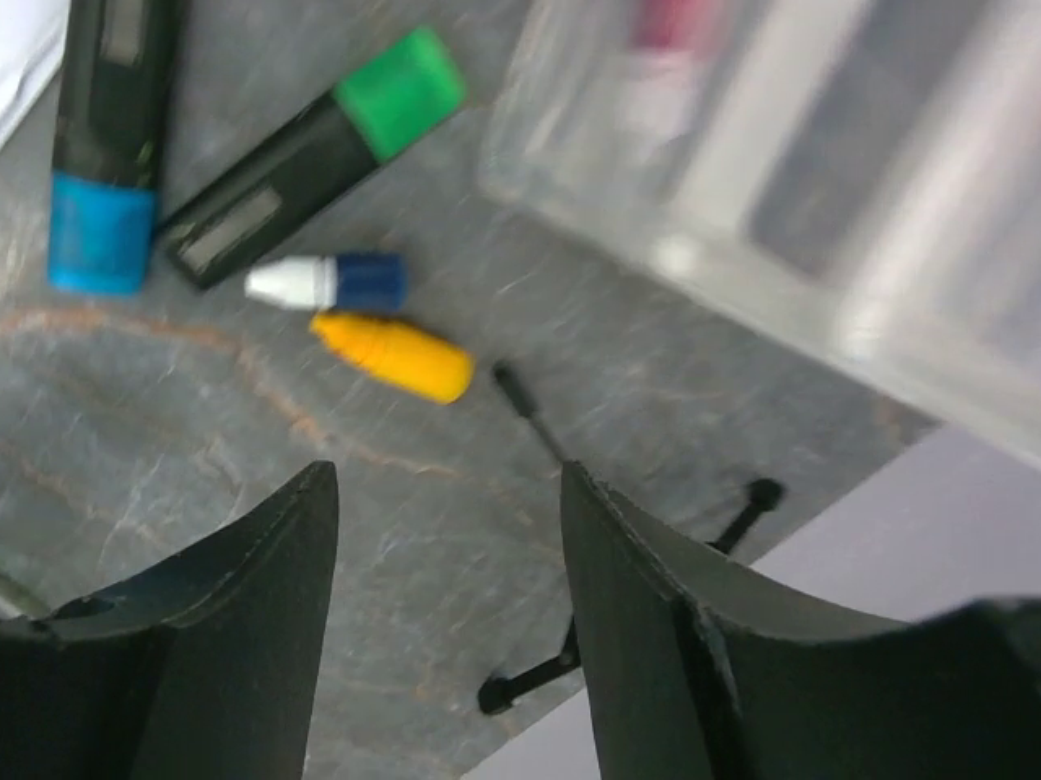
Q: If you stood behind the lens, would the yellow cap located at (386, 348) be on your right compared to the blue marker located at (122, 31)?
A: yes
Q: If you rotated the image a half turn, which side of the green marker located at (396, 98) would the blue marker located at (122, 31) be on, left or right?
A: right
